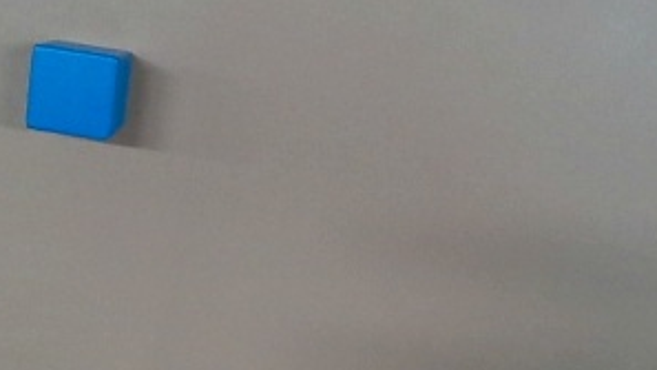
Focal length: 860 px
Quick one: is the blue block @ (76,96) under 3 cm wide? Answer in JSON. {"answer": false}
